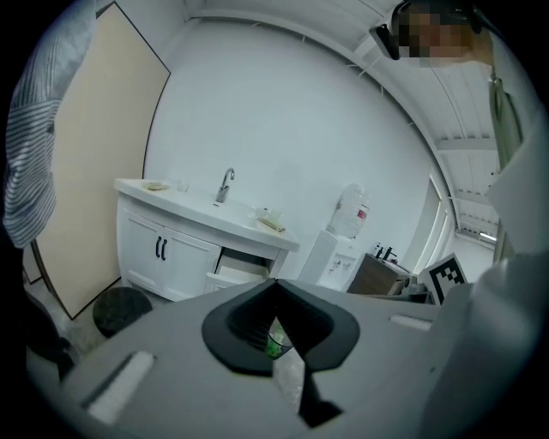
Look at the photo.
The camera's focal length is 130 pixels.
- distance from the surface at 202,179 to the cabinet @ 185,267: 25.8 in.
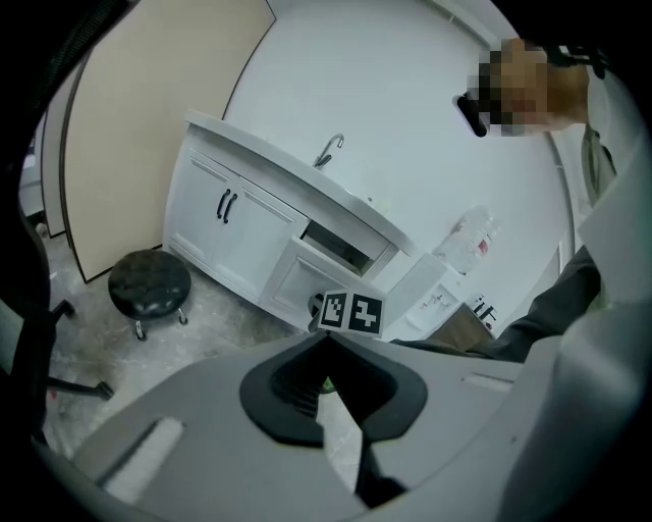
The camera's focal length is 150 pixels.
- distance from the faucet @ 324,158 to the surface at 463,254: 39.0 in.
